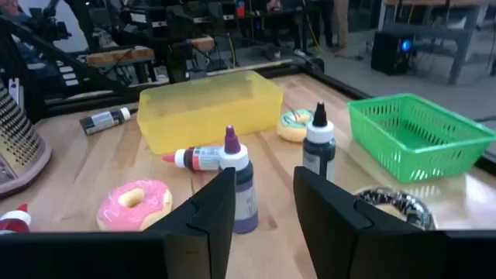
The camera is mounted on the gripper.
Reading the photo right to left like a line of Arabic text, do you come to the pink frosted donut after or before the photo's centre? after
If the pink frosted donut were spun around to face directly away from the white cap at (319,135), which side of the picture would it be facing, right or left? left
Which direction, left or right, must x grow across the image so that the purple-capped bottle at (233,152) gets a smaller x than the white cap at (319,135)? right
